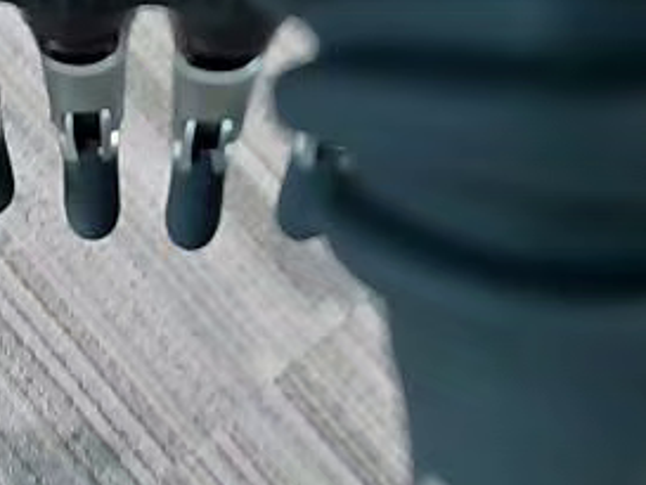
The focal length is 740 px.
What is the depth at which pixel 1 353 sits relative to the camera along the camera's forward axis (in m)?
0.408

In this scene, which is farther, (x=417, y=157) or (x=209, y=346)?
(x=209, y=346)

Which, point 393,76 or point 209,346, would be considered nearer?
point 393,76

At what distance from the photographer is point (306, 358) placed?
466 mm

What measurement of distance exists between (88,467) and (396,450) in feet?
0.623

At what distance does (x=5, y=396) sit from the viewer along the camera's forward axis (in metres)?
0.400

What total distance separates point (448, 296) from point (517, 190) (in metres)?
0.011

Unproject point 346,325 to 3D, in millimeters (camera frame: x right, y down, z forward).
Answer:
(15, 54, 483)

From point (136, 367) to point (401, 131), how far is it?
15.51 inches

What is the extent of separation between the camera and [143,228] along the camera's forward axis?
1.514 feet

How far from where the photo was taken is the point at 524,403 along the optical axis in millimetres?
65

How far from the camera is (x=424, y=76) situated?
0.061 meters

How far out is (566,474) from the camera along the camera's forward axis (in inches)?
2.56

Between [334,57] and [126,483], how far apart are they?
0.386 meters

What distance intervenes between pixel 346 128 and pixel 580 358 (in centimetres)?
2.7

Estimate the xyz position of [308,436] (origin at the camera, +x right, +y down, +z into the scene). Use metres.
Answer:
(-0.008, 0.119, 0.448)

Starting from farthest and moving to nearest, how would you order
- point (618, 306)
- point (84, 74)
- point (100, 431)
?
point (100, 431), point (84, 74), point (618, 306)

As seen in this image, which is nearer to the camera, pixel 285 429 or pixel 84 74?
pixel 84 74

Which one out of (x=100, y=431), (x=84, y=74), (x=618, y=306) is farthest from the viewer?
(x=100, y=431)

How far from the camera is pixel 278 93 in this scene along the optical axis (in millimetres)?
77

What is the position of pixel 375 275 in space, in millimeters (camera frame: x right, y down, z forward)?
(5, 3, 71)

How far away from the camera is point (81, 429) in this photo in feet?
1.334

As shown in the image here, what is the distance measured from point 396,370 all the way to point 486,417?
0.012 m
